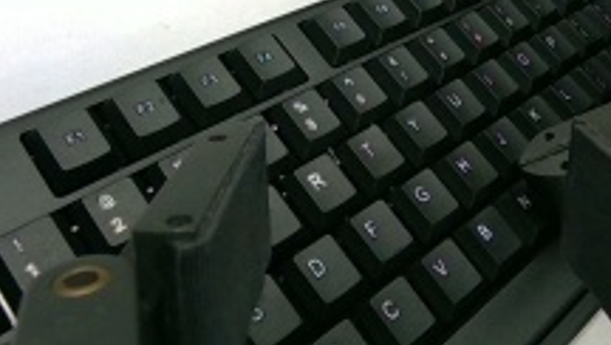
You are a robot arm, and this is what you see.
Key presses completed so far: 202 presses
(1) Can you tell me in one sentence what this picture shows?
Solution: A black computer keyboard lies on a white surface, seen up close between the dark fingers of a gripper.
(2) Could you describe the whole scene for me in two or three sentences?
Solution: A black keyboard with pale lettering stretches diagonally across the view, resting on a white surface. Two dark gripper fingers reach in from the lower left and the right, hiding some of the keys.
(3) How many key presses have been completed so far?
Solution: 202 presses
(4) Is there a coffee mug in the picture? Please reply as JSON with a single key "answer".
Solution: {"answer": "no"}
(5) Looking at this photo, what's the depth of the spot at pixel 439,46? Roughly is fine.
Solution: 8 inches
